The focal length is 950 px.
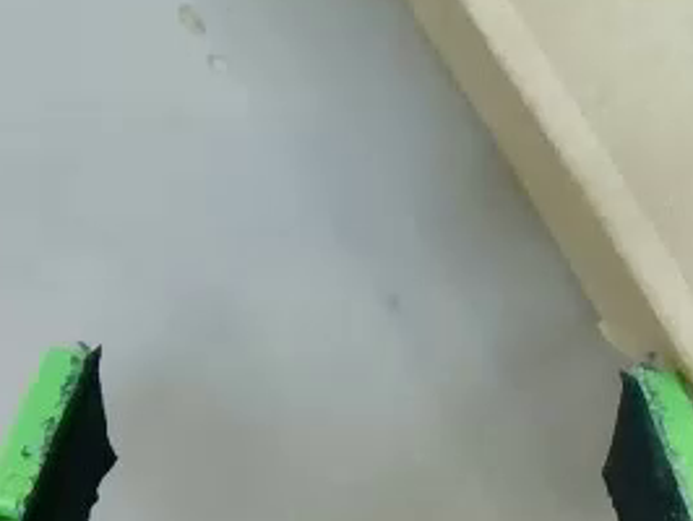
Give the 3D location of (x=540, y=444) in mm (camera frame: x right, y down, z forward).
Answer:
(50, 48, 237)

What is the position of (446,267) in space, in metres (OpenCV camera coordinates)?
(0.025, 0.002, 0.238)

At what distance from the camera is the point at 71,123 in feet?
0.810

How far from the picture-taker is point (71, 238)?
0.813 ft

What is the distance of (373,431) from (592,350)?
0.059m

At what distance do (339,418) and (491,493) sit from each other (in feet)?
0.144

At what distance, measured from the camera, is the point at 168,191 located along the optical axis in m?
0.245

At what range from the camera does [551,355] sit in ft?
0.774

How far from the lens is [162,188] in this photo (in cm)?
24.5

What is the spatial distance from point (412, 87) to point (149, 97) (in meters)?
0.070

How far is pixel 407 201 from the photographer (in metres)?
0.239

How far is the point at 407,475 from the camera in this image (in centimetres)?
24.0

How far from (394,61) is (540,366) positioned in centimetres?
8.6

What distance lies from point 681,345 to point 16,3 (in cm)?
20.2

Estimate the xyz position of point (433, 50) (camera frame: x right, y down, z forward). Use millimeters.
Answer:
(23, -53, 237)

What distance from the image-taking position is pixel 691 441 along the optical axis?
4.67 inches

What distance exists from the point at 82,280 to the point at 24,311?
0.019 meters

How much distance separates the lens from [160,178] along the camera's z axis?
245mm
